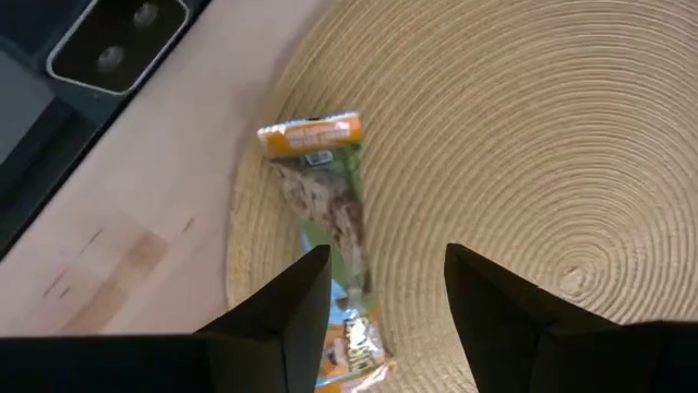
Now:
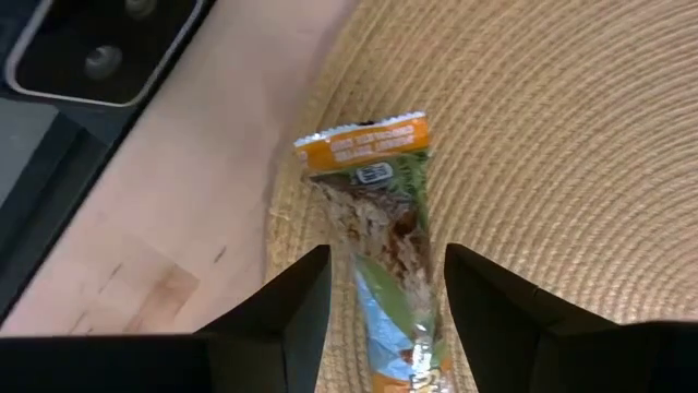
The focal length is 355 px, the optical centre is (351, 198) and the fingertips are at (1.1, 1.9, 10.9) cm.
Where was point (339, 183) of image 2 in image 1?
[291, 164]
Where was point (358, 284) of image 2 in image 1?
[304, 245]
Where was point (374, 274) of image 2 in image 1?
[316, 236]
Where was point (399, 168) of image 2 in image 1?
[338, 155]
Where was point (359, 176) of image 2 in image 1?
[307, 159]
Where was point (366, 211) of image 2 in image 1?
[311, 187]
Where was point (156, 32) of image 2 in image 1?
[154, 38]
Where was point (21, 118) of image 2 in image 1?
[21, 98]
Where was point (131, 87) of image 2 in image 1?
[126, 80]
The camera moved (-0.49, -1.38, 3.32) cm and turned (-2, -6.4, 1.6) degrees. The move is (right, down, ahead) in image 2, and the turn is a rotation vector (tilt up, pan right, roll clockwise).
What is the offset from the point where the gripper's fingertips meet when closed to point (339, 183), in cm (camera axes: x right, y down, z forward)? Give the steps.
Same point in image 1: (291, 164)
Lens distortion: small
Without the rotation = (291, 164) rotated by (2, 6.4, -1.6) degrees = (330, 153)
Disparity in y = 153 - 183 = -30 px
Pixels from centre = 153 - 198 = -45 px
Depth = (focal length · move down - pixels from centre · move ahead) / disparity = (355 · (-1.38) - (-45) · 3.32) / (-30) = (-489.9 - (-149.4)) / (-30) = -340.5 / (-30) = 11.3 cm
Right of the camera = (x - centre x) · depth / focal length = (339 - 351) · 11.3 / 355 = -0.4 cm
Down from the camera = (y - centre y) · depth / focal length = (183 - 198) · 11.3 / 355 = -0.5 cm
From the fingertips = (right, down, depth) - fingertips = (-0.4, -0.5, 11.3) - (1.1, 1.9, 10.9) = (-1.5, -2.4, 0.4) cm
Between the fingers? no
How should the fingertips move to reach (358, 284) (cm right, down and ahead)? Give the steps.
Same point in image 1: (304, 245)
Lens distortion: small
Without the rotation = (304, 245) rotated by (2, 6.4, -1.6) degrees = (345, 233)
Disparity in y = 233 - 284 = -51 px
Pixels from centre = 233 - 198 = 35 px
Depth = (focal length · move down - pixels from centre · move ahead) / disparity = (355 · (-1.38) - 35 · 3.32) / (-51) = (-489.9 - 116.2) / (-51) = -606.1 / (-51) = 11.9 cm
Right of the camera = (x - centre x) · depth / focal length = (358 - 351) · 11.9 / 355 = 0.2 cm
Down from the camera = (y - centre y) · depth / focal length = (284 - 198) · 11.9 / 355 = 2.9 cm
From the fingertips = (right, down, depth) - fingertips = (0.2, 2.9, 11.9) - (1.1, 1.9, 10.9) = (-0.9, 1.0, 1.0) cm
Between the fingers? maybe
